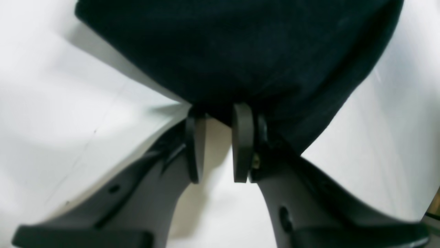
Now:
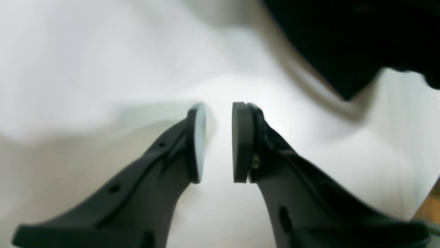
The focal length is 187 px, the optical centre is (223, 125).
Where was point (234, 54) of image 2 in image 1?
[137, 127]
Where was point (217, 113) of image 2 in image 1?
hidden
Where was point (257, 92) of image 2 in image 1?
hidden
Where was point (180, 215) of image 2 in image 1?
out of view
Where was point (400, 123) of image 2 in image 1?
[387, 140]
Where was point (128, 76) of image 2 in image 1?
[9, 195]
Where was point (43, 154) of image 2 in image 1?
out of view
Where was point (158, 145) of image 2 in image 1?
on the gripper
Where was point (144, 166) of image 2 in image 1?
on the gripper
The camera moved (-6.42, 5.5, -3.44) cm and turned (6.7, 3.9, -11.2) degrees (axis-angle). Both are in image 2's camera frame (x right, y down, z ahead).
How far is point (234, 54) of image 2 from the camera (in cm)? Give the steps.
Match in image 1: (137, 127)
Lens distortion: small
Without the rotation = (137, 127) rotated by (-6.7, -3.9, 11.2) degrees = (120, 131)
Parallax in x = 120 - 234 = -114 px
Pixels from centre = 120 - 223 = -103 px
Depth = (focal length * move right - pixels from centre * move ahead) / parallax = (187 * (-6.42) - (-103) * (-3.44)) / (-114) = (-1200.54 - 354.32) / (-114) = -1554.86 / (-114) = 13.6 cm
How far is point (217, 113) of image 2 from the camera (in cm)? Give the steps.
Match in image 1: hidden, so can't triangulate
Depth by eye ≈ 13.4 cm
